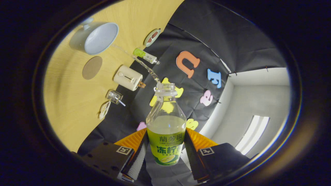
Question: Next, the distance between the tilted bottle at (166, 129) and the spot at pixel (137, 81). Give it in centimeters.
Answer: Estimated: 40.5 cm.

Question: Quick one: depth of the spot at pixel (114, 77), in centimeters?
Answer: 42.0 cm from the camera.

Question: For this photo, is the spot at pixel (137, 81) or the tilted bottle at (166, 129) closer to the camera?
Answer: The tilted bottle at (166, 129) is closer to the camera.

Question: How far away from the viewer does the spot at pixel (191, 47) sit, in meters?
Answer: 0.785 m or so.

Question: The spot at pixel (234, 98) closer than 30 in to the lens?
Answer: no

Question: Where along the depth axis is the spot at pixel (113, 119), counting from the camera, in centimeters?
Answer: Looks like 66.1 cm.

